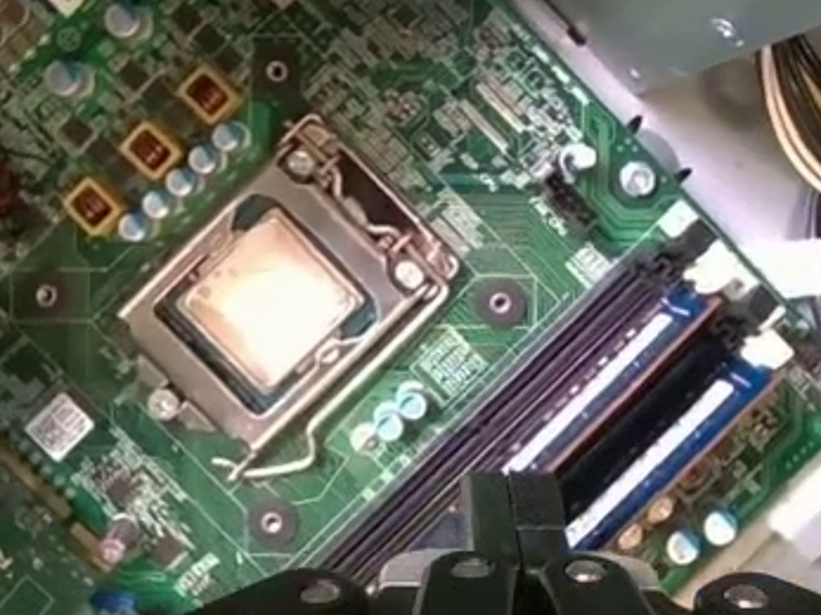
Teleop here, how wide is the CPU socket so I can set the jaws? Round it.
Answer: 0.07 m
The CPU socket — depth? Round it.
Answer: 0.21 m
